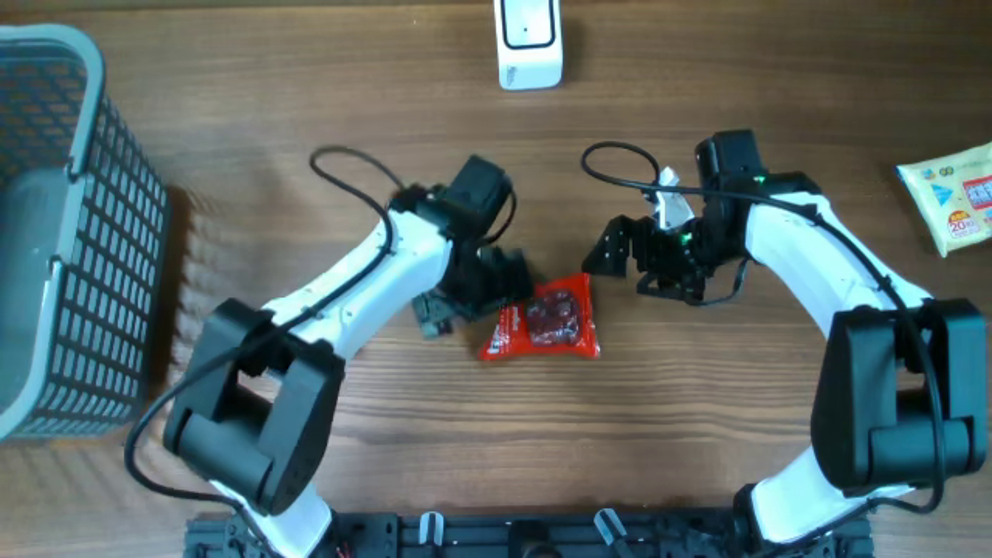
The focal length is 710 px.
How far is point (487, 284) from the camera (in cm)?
77.2
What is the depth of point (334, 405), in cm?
47.3
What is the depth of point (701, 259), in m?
0.749
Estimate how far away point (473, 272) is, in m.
0.733
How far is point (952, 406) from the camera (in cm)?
45.5
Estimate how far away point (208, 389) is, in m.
0.458
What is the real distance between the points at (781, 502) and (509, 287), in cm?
33.9
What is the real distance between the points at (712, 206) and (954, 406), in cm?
28.2
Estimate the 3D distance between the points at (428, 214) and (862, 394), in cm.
35.9
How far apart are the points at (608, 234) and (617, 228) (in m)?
0.022
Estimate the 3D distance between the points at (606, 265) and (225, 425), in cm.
45.5
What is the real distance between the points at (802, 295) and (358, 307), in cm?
34.5
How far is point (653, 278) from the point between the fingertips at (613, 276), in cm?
5.4
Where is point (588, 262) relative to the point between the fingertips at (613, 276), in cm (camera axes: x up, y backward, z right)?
1.6, 3.8, -3.5
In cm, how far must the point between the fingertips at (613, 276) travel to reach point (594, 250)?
6.1
